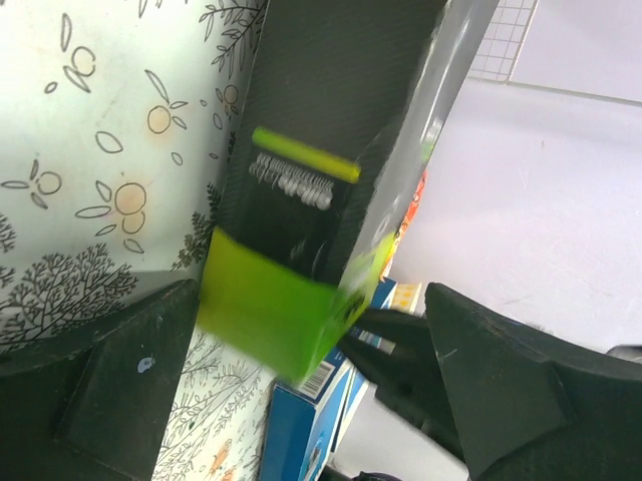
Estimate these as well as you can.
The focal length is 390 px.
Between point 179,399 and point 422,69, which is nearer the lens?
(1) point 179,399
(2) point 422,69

2

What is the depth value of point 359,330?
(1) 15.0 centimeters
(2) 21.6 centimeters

2

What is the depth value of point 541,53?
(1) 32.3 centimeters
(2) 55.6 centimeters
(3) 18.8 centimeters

2

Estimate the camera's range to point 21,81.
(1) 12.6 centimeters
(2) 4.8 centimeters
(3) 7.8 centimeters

3

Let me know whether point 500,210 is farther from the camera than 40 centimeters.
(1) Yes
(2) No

1

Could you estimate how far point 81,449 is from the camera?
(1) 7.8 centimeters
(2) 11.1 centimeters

1

